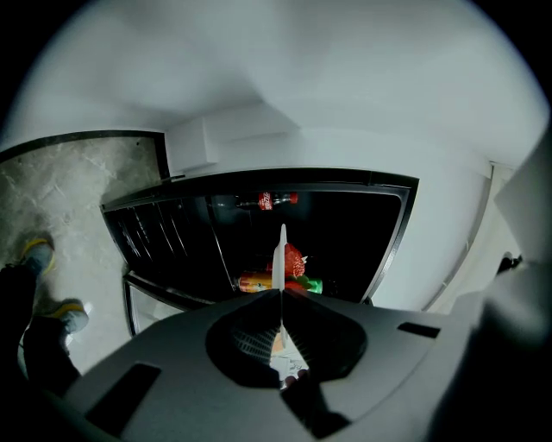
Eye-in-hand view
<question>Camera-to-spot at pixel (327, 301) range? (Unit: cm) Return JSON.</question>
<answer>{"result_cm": 6.7}</answer>
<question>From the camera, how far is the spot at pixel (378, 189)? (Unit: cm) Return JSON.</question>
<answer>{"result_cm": 16.2}</answer>
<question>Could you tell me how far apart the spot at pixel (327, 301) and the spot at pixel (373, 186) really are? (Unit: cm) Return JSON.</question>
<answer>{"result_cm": 17.8}</answer>
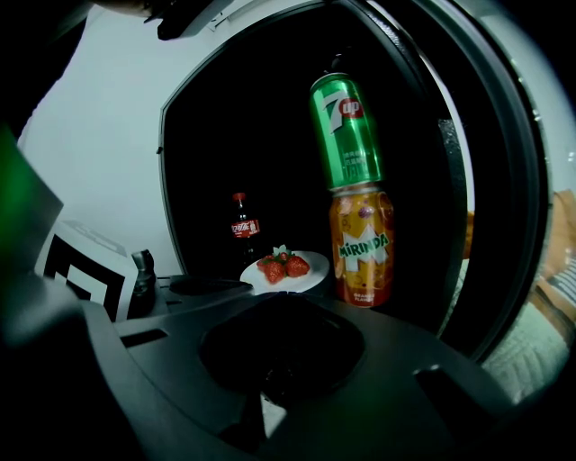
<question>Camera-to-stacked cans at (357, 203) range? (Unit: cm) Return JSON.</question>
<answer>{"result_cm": 9.3}</answer>
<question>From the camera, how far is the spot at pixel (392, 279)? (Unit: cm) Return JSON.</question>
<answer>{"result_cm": 9.7}</answer>
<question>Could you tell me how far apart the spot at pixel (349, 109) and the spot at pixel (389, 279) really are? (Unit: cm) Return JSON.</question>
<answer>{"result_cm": 13.7}</answer>
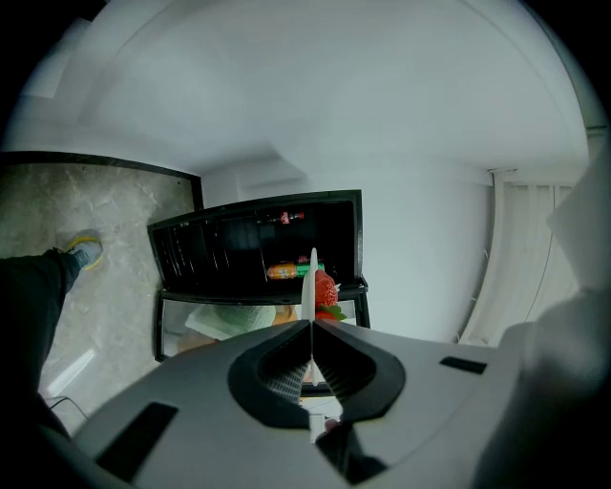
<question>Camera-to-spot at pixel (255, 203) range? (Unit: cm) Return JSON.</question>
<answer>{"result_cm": 49.2}</answer>
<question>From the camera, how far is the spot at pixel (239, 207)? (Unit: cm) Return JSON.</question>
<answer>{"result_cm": 49.7}</answer>
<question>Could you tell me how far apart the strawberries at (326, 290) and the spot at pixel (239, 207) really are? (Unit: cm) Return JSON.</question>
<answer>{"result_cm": 48.2}</answer>
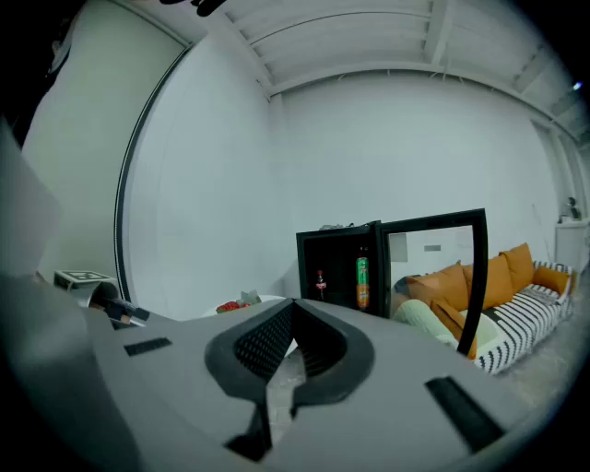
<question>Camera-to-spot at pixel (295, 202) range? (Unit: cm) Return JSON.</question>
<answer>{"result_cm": 114.7}</answer>
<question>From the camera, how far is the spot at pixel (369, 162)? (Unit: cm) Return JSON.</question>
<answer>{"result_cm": 93.9}</answer>
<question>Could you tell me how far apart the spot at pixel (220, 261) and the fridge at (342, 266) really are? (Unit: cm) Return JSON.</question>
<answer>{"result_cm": 64.9}</answer>
